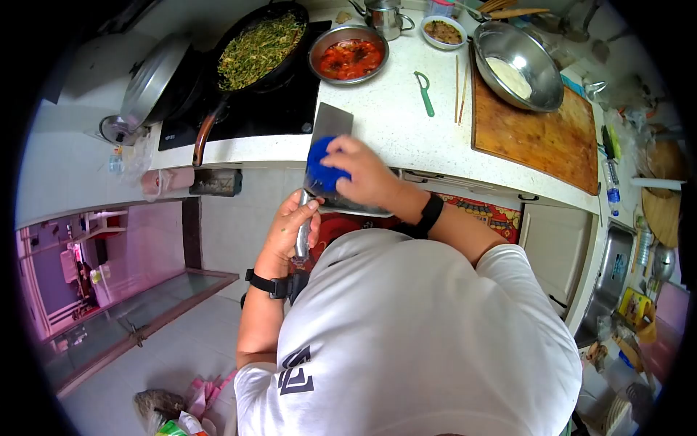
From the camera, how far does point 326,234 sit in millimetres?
1266

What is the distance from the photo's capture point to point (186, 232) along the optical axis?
1530 millimetres

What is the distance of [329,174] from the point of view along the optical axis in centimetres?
35.4

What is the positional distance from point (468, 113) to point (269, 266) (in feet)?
1.99

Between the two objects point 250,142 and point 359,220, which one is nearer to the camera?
point 250,142

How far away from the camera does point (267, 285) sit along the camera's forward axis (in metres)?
0.35

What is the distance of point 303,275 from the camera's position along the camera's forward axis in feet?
1.33

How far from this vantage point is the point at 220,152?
23.91 inches

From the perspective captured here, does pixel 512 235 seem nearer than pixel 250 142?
No

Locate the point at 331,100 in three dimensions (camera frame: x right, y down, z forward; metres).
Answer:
(-0.064, -0.358, 0.521)

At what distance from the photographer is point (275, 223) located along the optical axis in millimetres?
351

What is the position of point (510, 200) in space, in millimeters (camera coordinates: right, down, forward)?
(983, -209, 1162)

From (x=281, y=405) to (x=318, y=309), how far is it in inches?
4.74

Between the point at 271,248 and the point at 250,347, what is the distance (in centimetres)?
17.8

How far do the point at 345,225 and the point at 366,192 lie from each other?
3.011 feet

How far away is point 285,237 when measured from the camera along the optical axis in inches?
13.87

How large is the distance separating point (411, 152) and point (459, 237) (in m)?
0.31

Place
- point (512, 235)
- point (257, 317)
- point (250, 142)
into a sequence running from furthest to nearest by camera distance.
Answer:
1. point (512, 235)
2. point (250, 142)
3. point (257, 317)

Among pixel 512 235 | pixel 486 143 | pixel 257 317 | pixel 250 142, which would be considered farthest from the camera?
pixel 512 235

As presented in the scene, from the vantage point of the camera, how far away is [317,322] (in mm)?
231

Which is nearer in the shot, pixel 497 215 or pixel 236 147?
pixel 236 147

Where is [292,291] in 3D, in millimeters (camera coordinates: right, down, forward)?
(-117, 107, 391)

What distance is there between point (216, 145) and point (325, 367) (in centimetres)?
74.8
